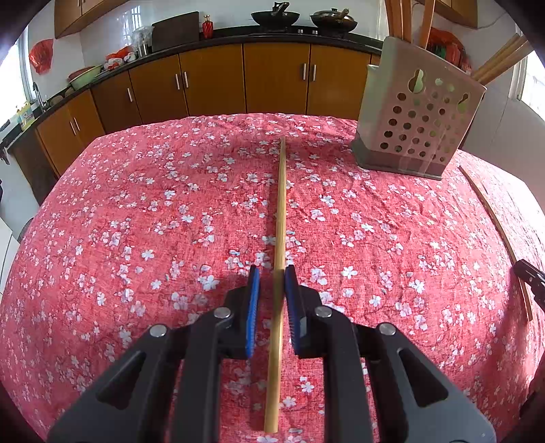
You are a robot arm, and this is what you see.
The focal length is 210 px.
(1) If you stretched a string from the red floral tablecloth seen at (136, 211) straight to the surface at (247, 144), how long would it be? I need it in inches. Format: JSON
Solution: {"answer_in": 5.4}
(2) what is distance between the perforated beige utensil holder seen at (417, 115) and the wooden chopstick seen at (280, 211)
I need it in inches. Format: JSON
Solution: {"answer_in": 6.3}
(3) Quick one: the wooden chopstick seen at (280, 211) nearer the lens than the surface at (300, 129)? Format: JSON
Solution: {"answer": true}
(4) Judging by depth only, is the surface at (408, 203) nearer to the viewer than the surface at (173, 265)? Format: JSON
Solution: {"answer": false}
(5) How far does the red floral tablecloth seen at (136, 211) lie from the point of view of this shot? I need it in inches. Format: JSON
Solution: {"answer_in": 6.3}
